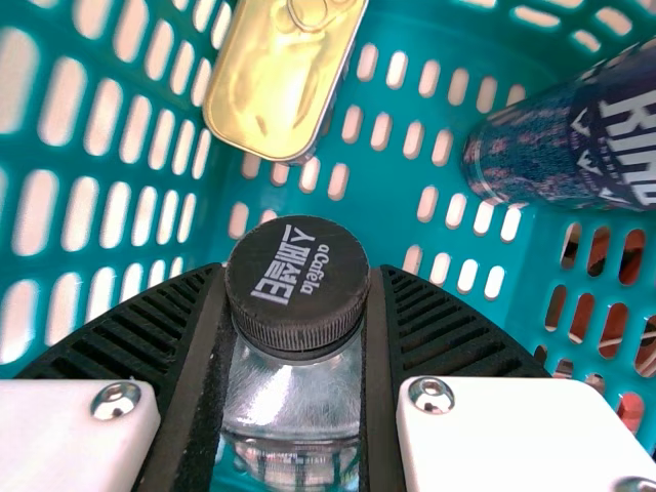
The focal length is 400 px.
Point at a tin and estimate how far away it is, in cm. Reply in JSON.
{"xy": [283, 56], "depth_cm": 18.6}
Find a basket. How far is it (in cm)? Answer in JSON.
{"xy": [124, 197], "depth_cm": 15.5}
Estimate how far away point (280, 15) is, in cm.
18.5
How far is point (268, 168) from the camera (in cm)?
23.9
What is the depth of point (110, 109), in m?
0.14
